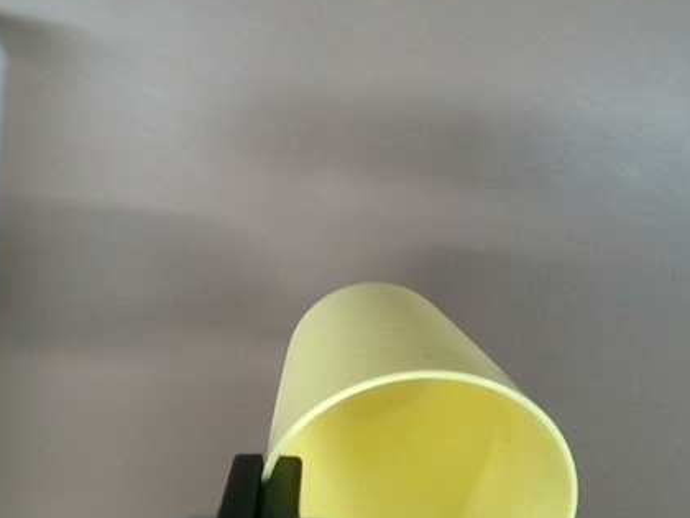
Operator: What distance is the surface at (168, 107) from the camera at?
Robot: 29.6 centimetres
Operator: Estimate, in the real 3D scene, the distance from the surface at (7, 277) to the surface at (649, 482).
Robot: 36.9 centimetres
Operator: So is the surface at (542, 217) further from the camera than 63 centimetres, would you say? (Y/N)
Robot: N
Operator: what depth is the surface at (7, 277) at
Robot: 30.5 centimetres
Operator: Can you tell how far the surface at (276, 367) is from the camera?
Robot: 33.2 centimetres
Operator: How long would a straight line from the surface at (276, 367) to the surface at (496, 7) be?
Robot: 20.6 centimetres
